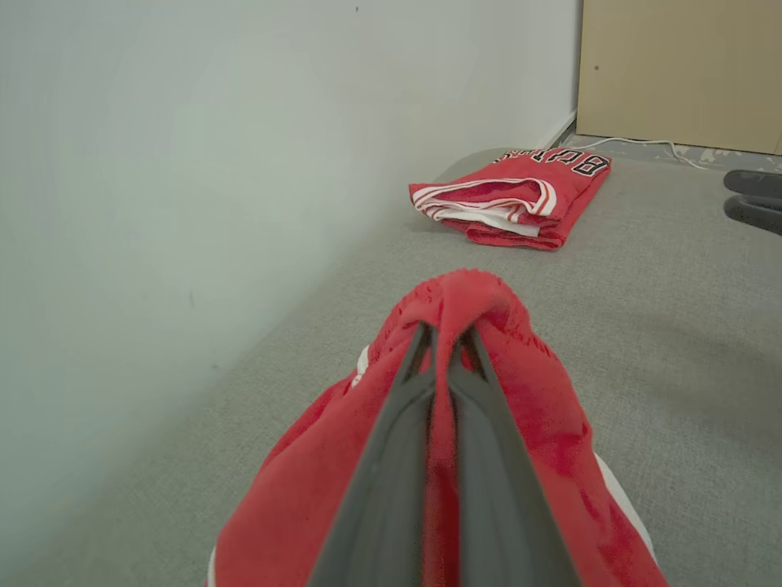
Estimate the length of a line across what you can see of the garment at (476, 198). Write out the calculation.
Real size: about 19.5 cm
Endpoints: (410, 198), (591, 198)
Size in pixels = 591 - 410 = 181 px
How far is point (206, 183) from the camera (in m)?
0.408
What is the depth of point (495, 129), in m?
0.905
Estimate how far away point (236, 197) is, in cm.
43.9
